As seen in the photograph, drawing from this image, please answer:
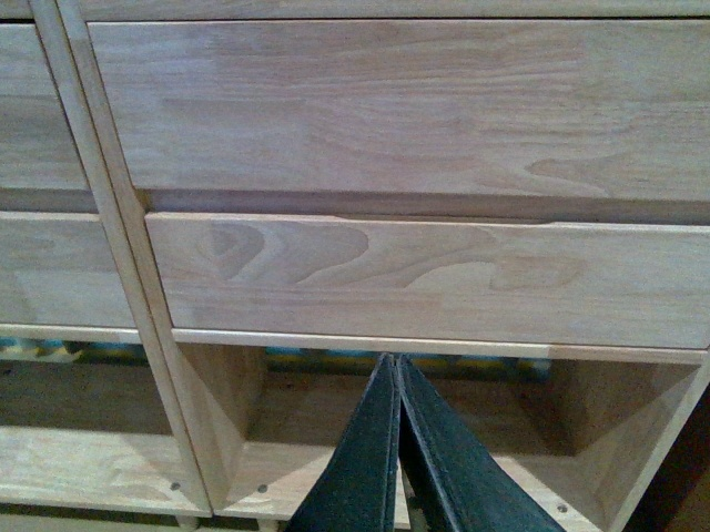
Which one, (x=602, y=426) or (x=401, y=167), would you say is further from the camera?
(x=602, y=426)

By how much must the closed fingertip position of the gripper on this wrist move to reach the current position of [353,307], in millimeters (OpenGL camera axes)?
(-10, -14, -343)

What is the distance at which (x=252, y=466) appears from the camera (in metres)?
0.77

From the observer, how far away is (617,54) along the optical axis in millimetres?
299

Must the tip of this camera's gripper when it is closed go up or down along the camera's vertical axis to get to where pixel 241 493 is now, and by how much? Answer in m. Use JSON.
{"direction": "down", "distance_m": 0.346}

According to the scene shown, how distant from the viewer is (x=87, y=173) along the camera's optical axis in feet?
1.26

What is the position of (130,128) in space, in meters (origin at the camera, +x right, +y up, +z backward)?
(-0.185, 0.118, -0.360)

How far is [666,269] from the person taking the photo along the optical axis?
1.284 feet

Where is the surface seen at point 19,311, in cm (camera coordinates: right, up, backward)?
(-37.6, -4.6, -48.9)

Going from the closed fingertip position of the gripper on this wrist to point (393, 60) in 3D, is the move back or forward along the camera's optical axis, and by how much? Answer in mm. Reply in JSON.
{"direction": "forward", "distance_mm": 212}

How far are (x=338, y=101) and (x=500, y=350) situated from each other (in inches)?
11.56

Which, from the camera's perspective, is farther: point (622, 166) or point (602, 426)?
point (602, 426)

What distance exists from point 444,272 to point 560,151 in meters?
0.14

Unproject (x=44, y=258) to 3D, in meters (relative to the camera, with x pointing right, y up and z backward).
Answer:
(-0.316, 0.013, -0.445)

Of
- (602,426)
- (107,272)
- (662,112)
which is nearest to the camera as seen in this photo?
(662,112)

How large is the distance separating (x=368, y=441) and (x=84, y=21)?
1.261ft

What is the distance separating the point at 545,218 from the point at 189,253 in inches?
13.00

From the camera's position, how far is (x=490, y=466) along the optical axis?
0.07 metres

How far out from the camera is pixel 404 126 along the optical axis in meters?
0.34

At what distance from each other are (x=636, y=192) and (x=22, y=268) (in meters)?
0.58

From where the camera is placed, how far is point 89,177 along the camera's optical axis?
0.39 m

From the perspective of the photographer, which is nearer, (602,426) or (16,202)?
(16,202)

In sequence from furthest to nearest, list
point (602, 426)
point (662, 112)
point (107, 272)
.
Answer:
point (602, 426) > point (107, 272) > point (662, 112)

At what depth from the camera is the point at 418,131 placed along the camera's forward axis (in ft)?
1.11

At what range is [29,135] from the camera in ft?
1.23

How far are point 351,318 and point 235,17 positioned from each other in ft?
0.92

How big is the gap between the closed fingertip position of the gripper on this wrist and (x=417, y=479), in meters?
0.03
